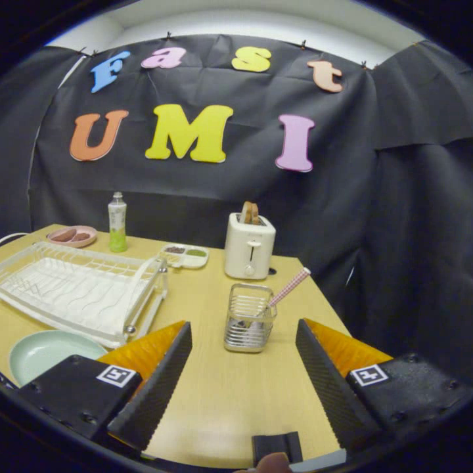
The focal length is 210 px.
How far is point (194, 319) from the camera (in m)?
0.38
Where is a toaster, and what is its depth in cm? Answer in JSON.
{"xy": [249, 238], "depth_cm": 54.6}
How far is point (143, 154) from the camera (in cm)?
74.4
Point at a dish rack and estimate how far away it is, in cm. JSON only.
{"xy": [83, 290], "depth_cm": 35.1}
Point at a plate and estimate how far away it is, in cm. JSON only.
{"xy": [83, 230], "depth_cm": 68.3}
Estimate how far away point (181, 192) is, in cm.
82.2
